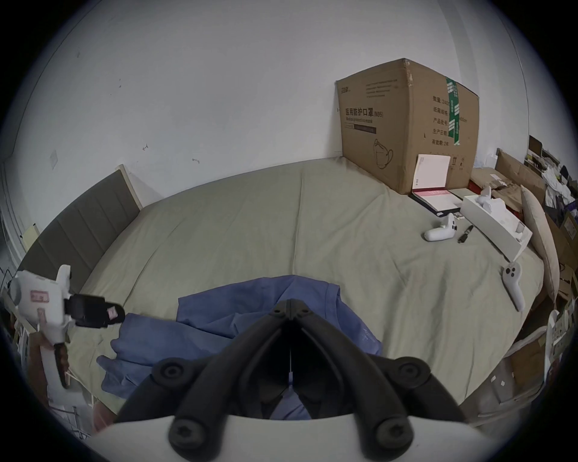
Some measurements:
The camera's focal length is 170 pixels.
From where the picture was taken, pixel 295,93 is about 75.8 cm away.
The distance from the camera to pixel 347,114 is 77.1 cm.
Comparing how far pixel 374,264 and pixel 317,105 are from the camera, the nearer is pixel 374,264.
